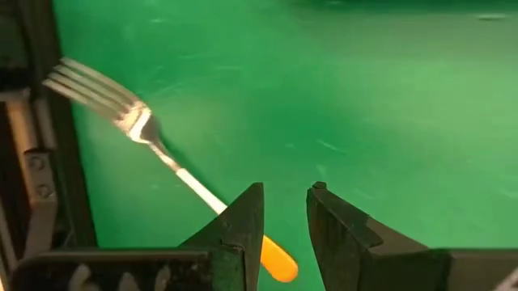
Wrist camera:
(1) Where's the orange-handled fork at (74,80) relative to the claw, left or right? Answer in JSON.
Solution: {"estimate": "left"}
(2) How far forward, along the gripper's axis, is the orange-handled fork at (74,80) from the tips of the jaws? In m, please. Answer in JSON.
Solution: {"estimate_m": 0.134}
